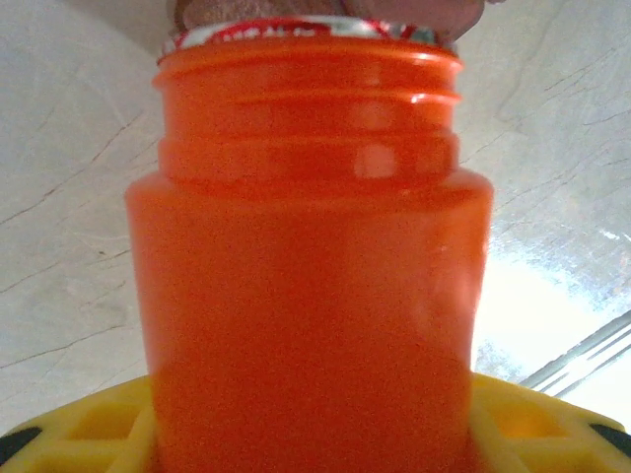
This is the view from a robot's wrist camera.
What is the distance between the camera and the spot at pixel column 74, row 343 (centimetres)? The spot at pixel column 74, row 343 has a depth from the camera of 11.1 cm.
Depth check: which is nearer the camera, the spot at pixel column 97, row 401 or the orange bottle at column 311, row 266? Between the spot at pixel column 97, row 401 and the orange bottle at column 311, row 266, the one that comes first in depth is the orange bottle at column 311, row 266.
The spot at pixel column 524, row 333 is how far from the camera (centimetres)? The spot at pixel column 524, row 333 lies at roughly 22.8 cm from the camera.
